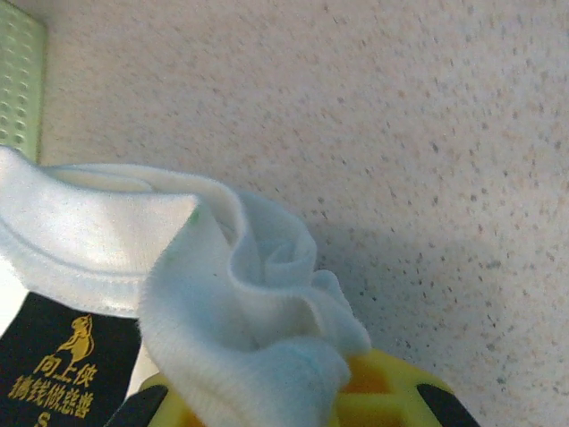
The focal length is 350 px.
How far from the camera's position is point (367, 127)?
22.9cm

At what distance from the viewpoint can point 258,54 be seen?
0.27 m

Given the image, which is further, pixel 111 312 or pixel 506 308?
pixel 506 308

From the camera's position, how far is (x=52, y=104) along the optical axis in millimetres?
392

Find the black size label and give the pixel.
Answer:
[52, 379]

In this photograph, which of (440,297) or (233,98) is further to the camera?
(233,98)

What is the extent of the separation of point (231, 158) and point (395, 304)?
0.16m

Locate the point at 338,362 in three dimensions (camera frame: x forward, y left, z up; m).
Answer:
(0.071, -0.011, -0.031)

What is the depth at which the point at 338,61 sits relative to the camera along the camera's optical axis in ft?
0.80

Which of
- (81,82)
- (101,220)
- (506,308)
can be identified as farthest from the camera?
(81,82)

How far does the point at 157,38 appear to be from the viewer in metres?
0.33

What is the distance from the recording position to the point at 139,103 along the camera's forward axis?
32.8 cm

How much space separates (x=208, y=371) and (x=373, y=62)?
8.74 inches

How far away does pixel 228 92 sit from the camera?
28.2cm

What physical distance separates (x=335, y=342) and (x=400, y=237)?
0.15m

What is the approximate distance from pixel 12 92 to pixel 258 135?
0.29 m

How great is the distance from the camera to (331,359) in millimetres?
72

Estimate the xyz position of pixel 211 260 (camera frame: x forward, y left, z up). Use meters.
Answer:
(0.091, 0.019, -0.012)
